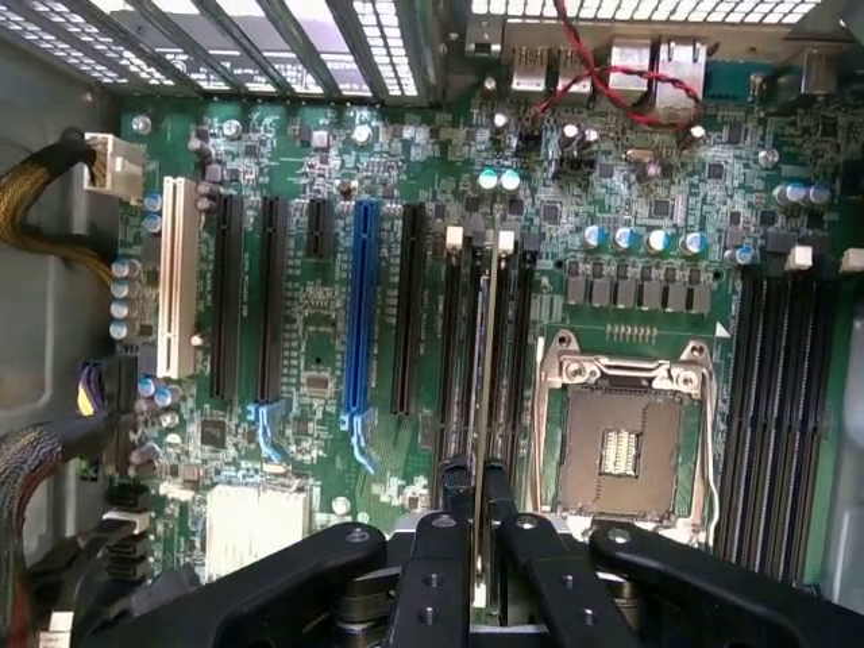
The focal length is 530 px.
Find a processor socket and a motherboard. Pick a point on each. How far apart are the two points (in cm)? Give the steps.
Processor socket: pixel (620, 444), depth ≈ 22.9 cm
Motherboard: pixel (312, 351), depth ≈ 23.8 cm
Offset in the image plane ≈ 14.1 cm
Depth offset = 23.8 − 22.9 = 0.9 cm
Straight-line distance = √(offset in the image plane² + depth offset²) = √(14.1² + 0.9²) = 14.1 cm
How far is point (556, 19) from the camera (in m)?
0.186
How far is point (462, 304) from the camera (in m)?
0.228
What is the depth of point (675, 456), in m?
0.227
